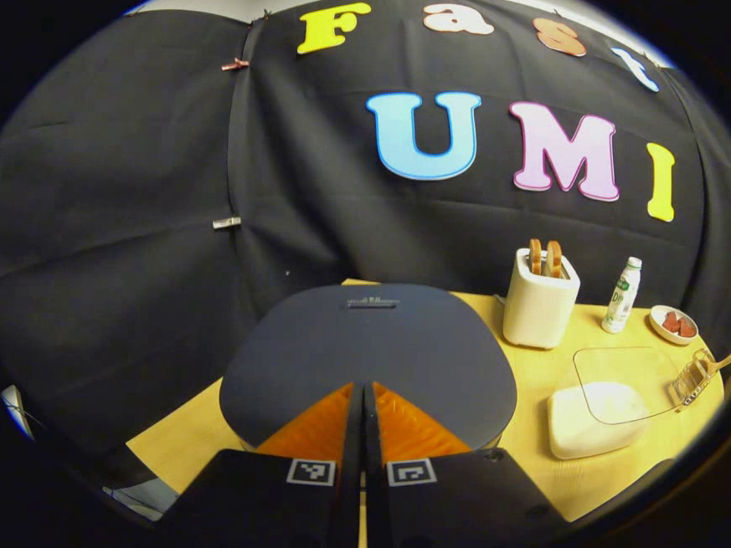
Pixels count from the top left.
> Is the dark rice cooker at (371, 350) at a shallower depth than the toaster at (540, 304)?
Yes
> Depth of the spot at (341, 166) from the viewer?
76.3 cm
> how far away is the spot at (373, 136) from the camera in this shot
70.5 cm
> what is distance of the spot at (365, 407) to the camera
11.7 cm
